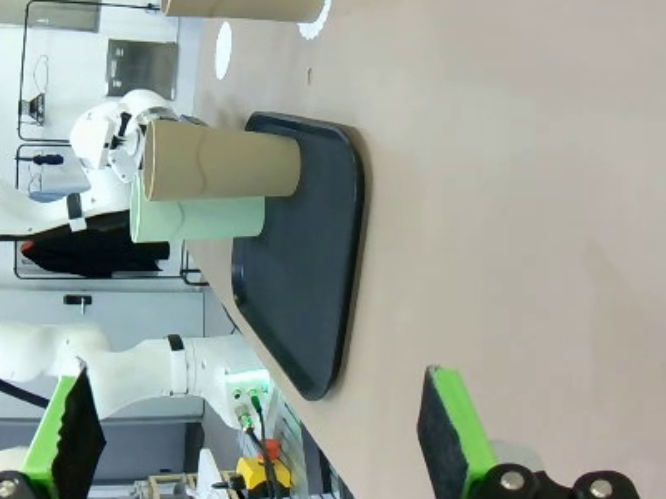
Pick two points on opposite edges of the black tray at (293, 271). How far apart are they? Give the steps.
Real size ≈ 26.3 cm
Edge pixels: (283, 366), (310, 120)
Apparent size = sqrt((310 - 283)^2 + (366 - 120)^2) = 247 px
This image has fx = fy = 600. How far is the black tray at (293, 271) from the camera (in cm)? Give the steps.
Depth = focal length * real size / apparent size = 600 * 26.3 / 247 = 63.9 cm
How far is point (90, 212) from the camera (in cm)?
102.9
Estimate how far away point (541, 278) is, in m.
0.30
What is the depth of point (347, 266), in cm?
50.3
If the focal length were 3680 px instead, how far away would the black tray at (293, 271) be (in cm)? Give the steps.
Depth = focal length * real size / apparent size = 3680 * 26.3 / 247 = 391.8 cm
